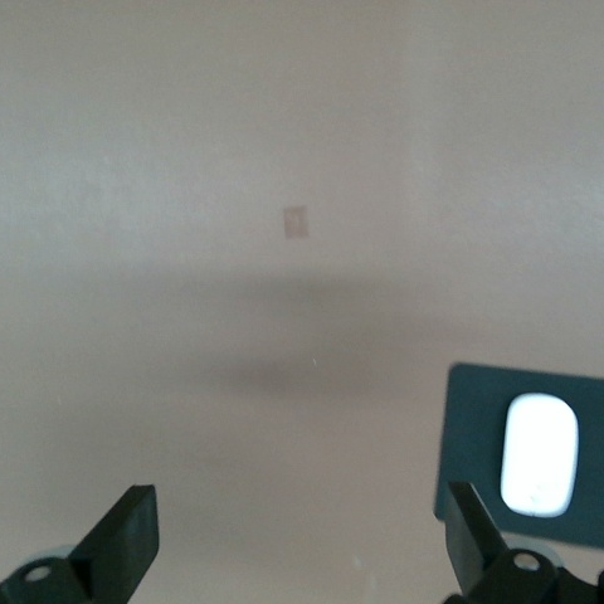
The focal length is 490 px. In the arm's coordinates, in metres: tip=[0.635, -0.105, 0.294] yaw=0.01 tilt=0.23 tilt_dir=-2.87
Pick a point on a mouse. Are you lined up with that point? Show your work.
Mouse: at (541, 430)
Spot straight below the gripper: (396, 325)
Error right in the image: about 0.130 m
Error up in the image: about -0.091 m
Image right, in the arm's axes = (cos(yaw), sin(yaw)) = (cos(0.01), sin(0.01)) = (1.000, 0.010)
Image up, in the arm's axes = (-sin(yaw), cos(yaw)) = (-0.010, 1.000)
Move = error right * image right + error up * image up = 0.130 * (1.000, 0.010) + (-0.091) * (-0.010, 1.000) = (0.131, -0.090) m
Goal = tip + move = (0.635, -0.105) + (0.131, -0.090) = (0.766, -0.195) m
Distance to move = sqrt(0.131^2 + (-0.090)^2) = 0.159 m
Lined up (within 0.02 m)? 0.159 >= 0.02, so no
